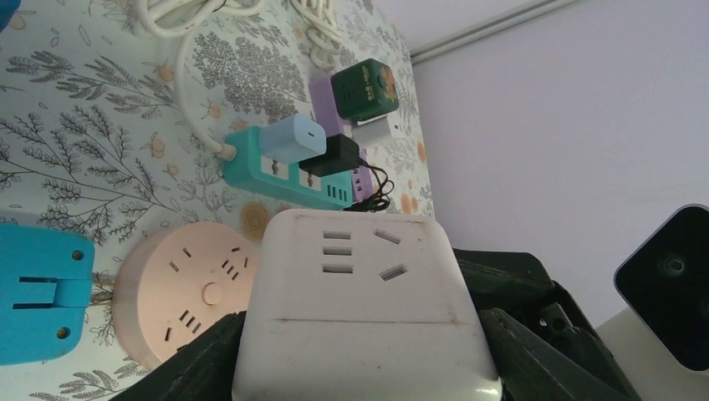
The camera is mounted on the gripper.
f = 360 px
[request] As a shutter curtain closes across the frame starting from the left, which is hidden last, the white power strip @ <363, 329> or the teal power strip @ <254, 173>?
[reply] the white power strip
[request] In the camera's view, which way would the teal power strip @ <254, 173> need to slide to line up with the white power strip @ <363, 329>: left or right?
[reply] right
